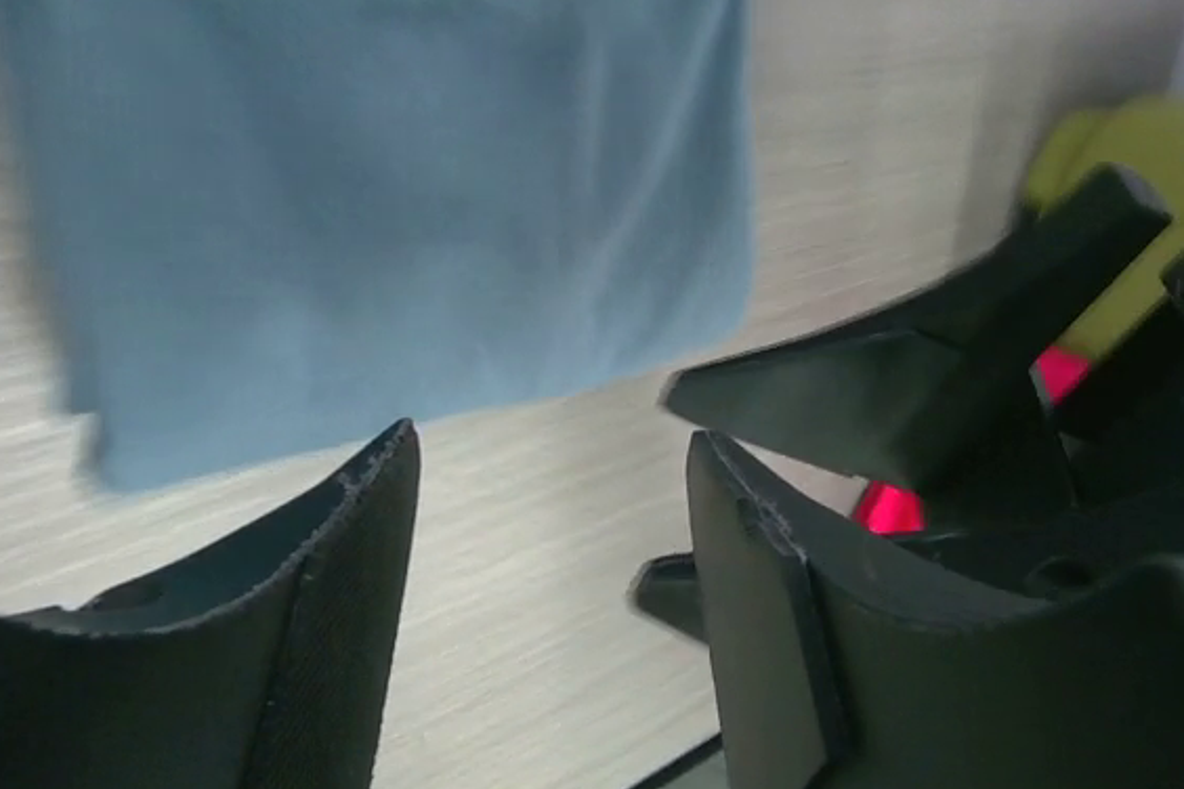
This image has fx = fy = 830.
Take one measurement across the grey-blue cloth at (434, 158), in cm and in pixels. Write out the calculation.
Physical size ≈ 26.1 cm
Edges: (22, 158), (748, 158)
Size in the image = 748 - 22 = 726 px
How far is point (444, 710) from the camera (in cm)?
37.3
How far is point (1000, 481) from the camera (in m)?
0.195
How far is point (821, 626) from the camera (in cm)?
7.2
